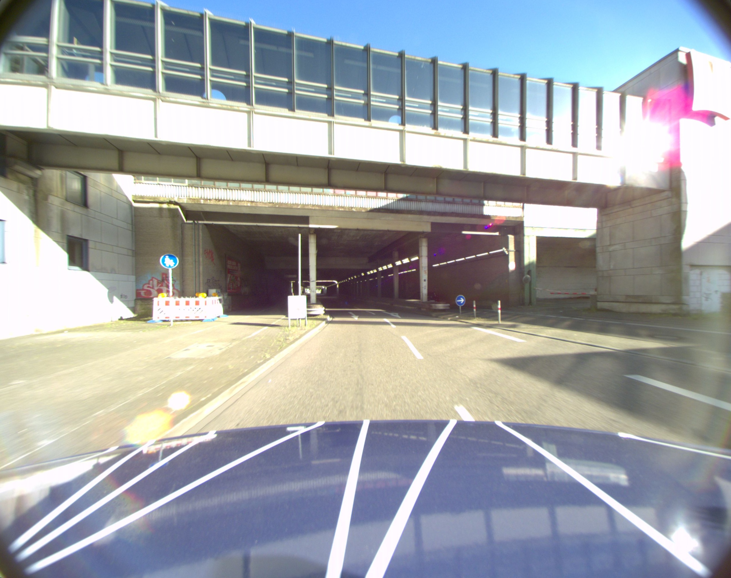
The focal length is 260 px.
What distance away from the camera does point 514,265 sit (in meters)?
18.6

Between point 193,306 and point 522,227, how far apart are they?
68.7ft

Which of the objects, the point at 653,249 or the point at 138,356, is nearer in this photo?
the point at 138,356

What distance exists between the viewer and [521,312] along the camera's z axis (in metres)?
16.7

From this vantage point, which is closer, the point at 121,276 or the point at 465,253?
the point at 121,276

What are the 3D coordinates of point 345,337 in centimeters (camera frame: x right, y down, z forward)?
(-79, 162, 926)

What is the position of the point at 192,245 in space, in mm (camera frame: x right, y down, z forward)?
(-9640, -2579, 14164)

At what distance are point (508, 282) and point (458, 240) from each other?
6.93m

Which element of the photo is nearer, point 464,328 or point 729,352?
point 729,352

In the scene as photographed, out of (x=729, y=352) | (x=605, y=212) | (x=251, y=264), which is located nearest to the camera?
(x=729, y=352)

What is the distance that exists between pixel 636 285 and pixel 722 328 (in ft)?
12.6

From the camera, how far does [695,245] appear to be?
1097cm

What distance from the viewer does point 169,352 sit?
6.62 meters

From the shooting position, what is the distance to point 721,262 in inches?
446

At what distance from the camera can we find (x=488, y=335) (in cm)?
892

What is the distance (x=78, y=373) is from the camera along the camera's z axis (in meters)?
4.94

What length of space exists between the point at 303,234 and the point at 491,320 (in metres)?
15.0

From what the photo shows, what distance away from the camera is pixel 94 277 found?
10909 mm

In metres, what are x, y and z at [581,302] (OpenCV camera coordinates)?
(17.90, 0.88, 21.37)

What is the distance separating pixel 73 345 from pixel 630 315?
859 inches

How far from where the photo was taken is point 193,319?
11692 millimetres

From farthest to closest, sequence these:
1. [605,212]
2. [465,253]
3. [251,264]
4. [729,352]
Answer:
[251,264], [465,253], [605,212], [729,352]

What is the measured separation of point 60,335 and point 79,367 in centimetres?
599
